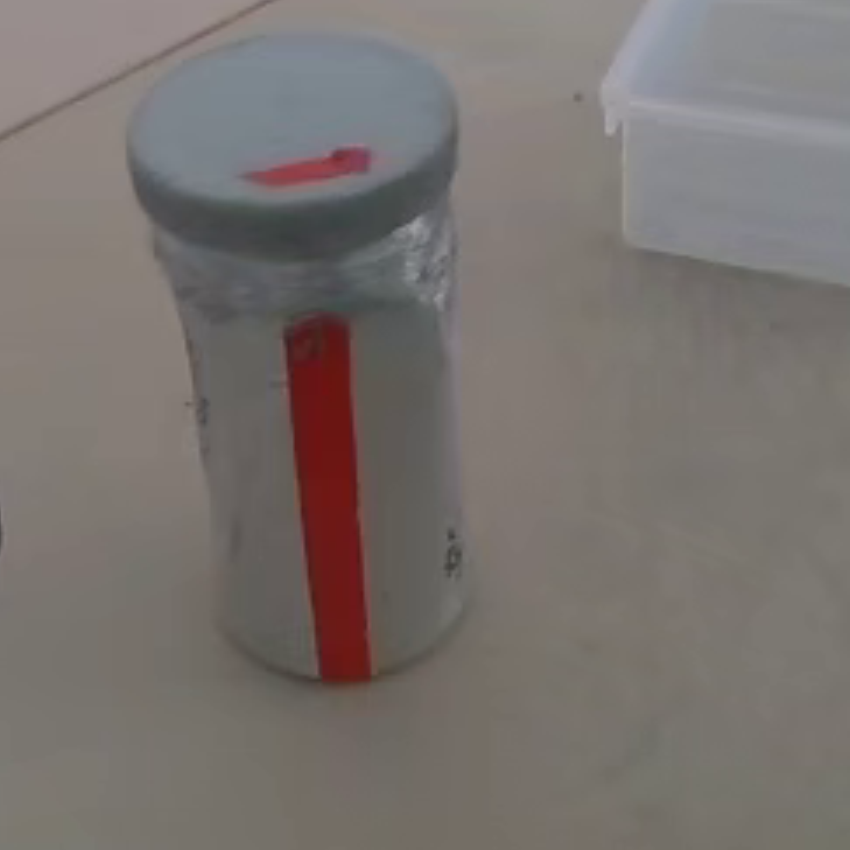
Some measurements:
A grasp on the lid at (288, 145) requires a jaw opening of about 1.8 inches.
